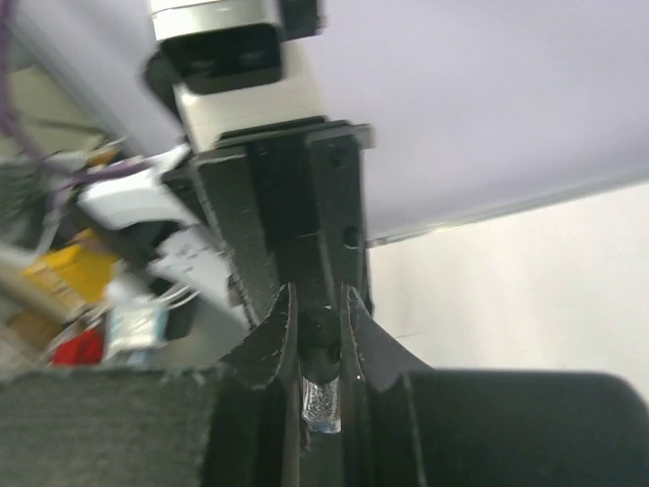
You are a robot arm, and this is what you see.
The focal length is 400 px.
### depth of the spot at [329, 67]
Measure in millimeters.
Roughly 612 millimeters.

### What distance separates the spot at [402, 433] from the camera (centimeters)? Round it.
Roughly 4 centimeters.

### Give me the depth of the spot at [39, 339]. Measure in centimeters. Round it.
Roughly 229 centimeters.

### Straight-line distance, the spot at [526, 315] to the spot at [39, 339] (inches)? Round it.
Roughly 104 inches.

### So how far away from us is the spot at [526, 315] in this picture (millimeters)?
Roughly 588 millimeters.

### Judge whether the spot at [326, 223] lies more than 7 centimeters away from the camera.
Yes.

